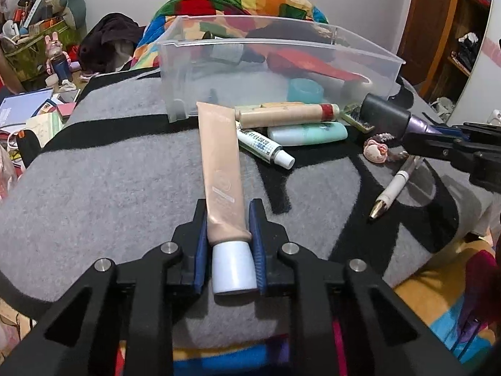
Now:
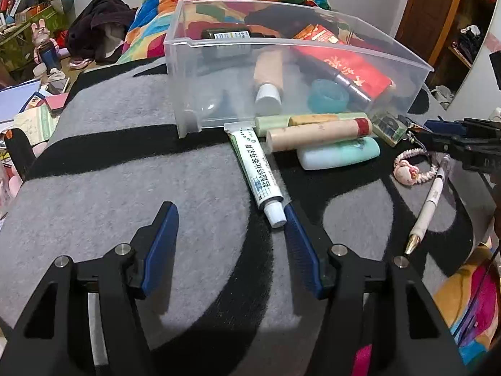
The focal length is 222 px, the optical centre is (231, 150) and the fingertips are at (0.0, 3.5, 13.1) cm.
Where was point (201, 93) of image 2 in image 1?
[190, 87]
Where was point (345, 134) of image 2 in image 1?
[308, 115]
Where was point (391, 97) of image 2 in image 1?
[367, 94]
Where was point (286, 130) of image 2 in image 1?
[254, 110]
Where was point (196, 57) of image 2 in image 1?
[185, 57]
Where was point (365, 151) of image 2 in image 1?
[331, 132]
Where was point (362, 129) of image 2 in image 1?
[326, 111]
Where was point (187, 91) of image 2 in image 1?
[177, 83]
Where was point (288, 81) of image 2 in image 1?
[269, 79]
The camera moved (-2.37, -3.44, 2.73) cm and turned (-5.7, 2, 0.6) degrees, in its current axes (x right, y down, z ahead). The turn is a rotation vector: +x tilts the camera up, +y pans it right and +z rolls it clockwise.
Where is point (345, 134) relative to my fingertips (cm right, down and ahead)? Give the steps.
In image 1: (308, 115)
Lens distortion: too large to triangulate
Estimated depth ≈ 14.1 cm
Right of the camera ≈ 8.0 cm
Down from the camera ≈ -1.1 cm
From the fingertips = (right, down, depth) − fingertips = (8.0, -1.1, 14.1) − (0.0, 3.5, 13.1) = (8.0, -4.6, 1.0) cm
Between the fingers? no
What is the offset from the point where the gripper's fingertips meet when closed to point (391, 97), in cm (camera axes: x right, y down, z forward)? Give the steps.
In image 1: (367, 94)
Lens distortion: too large to triangulate
Estimated depth ≈ 17.4 cm
Right of the camera ≈ 15.9 cm
Down from the camera ≈ -5.2 cm
From the fingertips = (right, down, depth) − fingertips = (15.9, -5.2, 17.4) − (0.0, 3.5, 13.1) = (15.9, -8.7, 4.3) cm
Between the fingers? no
